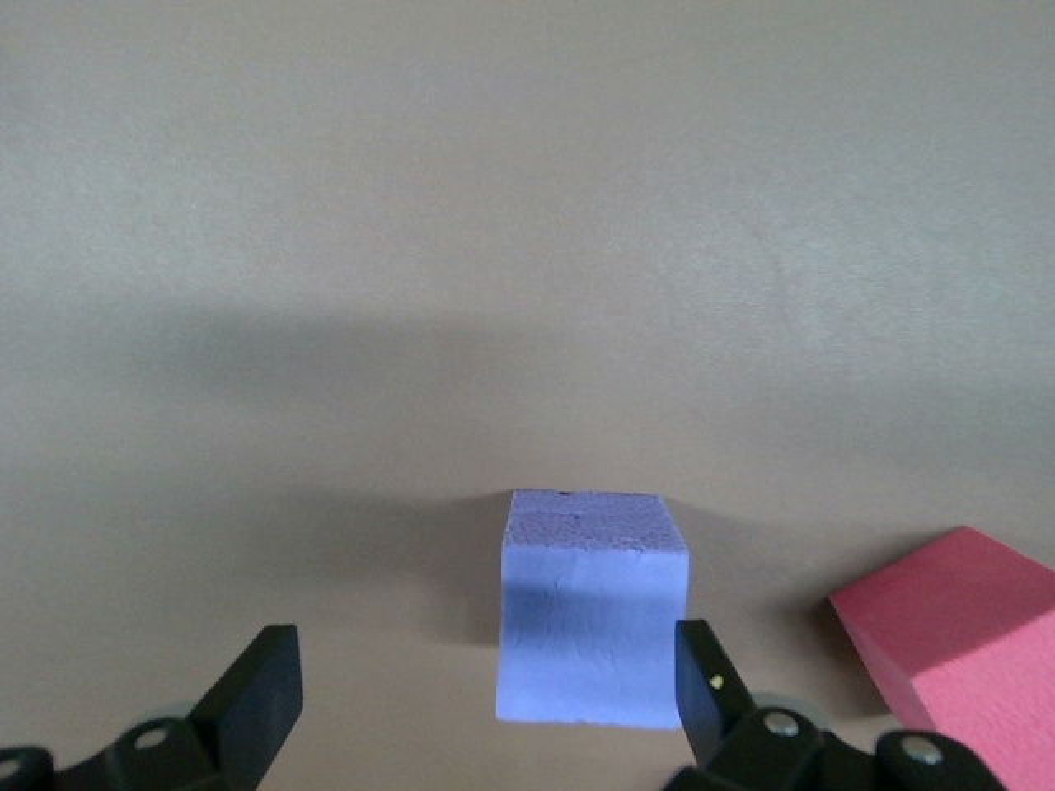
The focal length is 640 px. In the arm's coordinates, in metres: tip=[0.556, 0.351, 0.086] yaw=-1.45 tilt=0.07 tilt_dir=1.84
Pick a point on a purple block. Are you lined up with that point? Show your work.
Purple block: at (595, 561)
Where the gripper would land: (503, 575)
Gap right in the picture: about 0.028 m
Gap up in the picture: about 0.006 m
Picture right, in the arm's axes = (cos(yaw), sin(yaw)) = (cos(-1.45), sin(-1.45)) = (0.121, -0.993)
Picture up, in the arm's axes = (-sin(yaw), cos(yaw)) = (0.993, 0.121)
Move = gap right * picture right + gap up * picture up = 0.028 * (0.121, -0.993) + 0.006 * (0.993, 0.121) = (0.009, -0.027) m
New position = tip + move = (0.556, 0.351) + (0.009, -0.027) = (0.565, 0.324) m
Length of the move = sqrt(0.009^2 + (-0.027)^2) = 0.028 m
Lined up (within 0.02 m)? 0.028 >= 0.02, so no
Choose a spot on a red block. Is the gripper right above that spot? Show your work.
Red block: at (950, 627)
Where the gripper would land: (503, 575)
Gap right in the picture: about 0.146 m
Gap up in the picture: about -0.023 m
Picture right, in the arm's axes = (cos(yaw), sin(yaw)) = (cos(-1.45), sin(-1.45)) = (0.121, -0.993)
Picture up, in the arm's axes = (-sin(yaw), cos(yaw)) = (0.993, 0.121)
Move = gap right * picture right + gap up * picture up = 0.146 * (0.121, -0.993) + (-0.023) * (0.993, 0.121) = (-0.005, -0.148) m
New position = tip + move = (0.556, 0.351) + (-0.005, -0.148) = (0.551, 0.203) m
Length of the move = sqrt((-0.005)^2 + (-0.148)^2) = 0.148 m
Lined up (within 0.02 m)? 0.148 >= 0.02, so no
